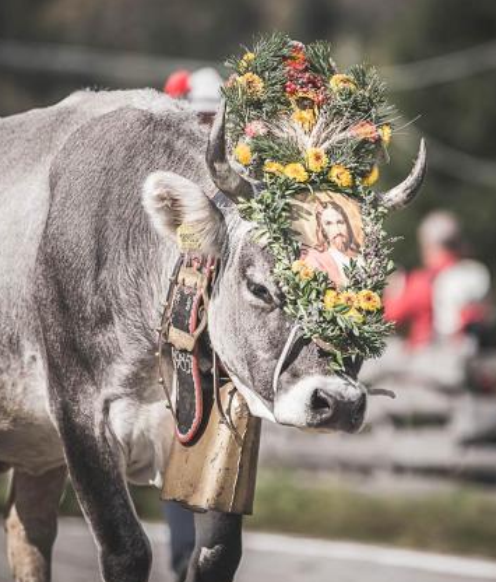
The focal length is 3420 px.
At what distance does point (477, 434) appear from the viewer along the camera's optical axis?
101 feet

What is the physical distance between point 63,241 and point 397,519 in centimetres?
1594

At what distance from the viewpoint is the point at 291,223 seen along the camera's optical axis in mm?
11224

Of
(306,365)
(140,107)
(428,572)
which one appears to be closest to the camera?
(306,365)

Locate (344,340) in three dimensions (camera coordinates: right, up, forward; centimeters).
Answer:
(31, -16, 1090)

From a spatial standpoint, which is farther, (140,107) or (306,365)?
(140,107)

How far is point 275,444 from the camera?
118 ft

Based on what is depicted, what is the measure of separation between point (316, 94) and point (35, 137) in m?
1.78

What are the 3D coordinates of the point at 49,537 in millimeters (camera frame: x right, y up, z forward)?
(-808, -1004, 13947)

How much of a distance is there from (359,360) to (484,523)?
15.5 metres

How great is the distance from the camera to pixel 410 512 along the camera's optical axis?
28.5 meters

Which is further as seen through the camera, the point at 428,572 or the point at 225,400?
the point at 428,572

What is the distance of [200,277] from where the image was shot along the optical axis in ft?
38.2

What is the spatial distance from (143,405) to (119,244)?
0.58 meters

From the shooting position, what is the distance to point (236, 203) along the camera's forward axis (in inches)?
454

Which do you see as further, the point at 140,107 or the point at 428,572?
the point at 428,572

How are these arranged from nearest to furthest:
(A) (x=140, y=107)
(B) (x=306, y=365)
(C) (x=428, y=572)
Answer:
(B) (x=306, y=365) < (A) (x=140, y=107) < (C) (x=428, y=572)

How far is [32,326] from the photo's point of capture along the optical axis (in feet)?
41.1

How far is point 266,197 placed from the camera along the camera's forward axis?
1121cm

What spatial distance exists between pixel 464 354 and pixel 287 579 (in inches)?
405

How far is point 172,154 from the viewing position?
40.6ft

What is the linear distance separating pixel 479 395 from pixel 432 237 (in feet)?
8.92

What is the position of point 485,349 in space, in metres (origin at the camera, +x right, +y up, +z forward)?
(2.50, -0.61, 35.92)
